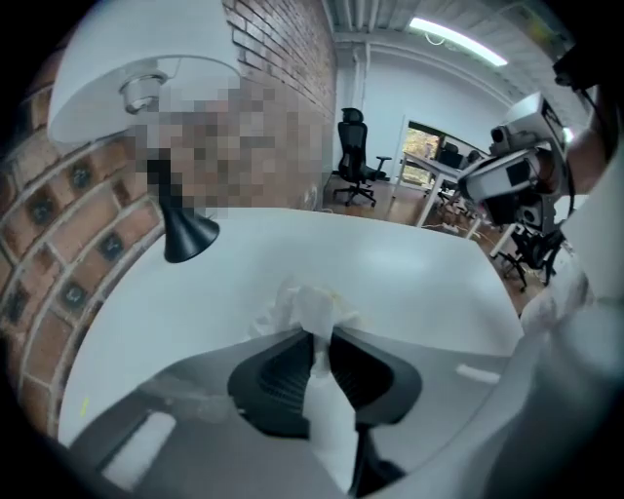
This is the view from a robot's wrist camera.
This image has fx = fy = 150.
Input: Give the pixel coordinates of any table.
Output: x=390, y=273
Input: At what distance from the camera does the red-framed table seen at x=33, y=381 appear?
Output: red-framed table not visible
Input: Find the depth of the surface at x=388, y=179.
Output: 2591 millimetres
